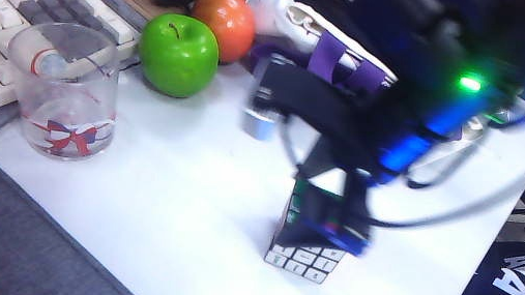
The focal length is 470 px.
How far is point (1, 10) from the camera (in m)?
0.430
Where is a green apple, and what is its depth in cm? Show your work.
Position in the image: (179, 53)
Edges: (178, 15), (178, 96)
Apparent size = 96 − 15 = 81 px
Real size ≈ 8.1 cm
Distance from the camera = focal length × real size / apparent size = 470 × 8.1 / 81 = 47.0 cm
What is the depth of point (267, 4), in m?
0.552
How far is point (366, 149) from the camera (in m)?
0.329
